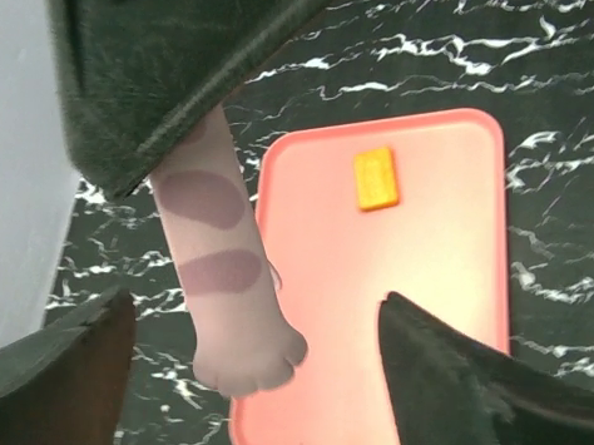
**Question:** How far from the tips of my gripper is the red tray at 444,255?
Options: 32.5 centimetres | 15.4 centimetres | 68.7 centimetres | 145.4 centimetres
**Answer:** 32.5 centimetres

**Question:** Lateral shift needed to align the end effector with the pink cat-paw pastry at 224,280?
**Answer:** left: 0.6 centimetres

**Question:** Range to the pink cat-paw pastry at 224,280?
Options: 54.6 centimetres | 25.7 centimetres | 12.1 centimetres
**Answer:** 12.1 centimetres

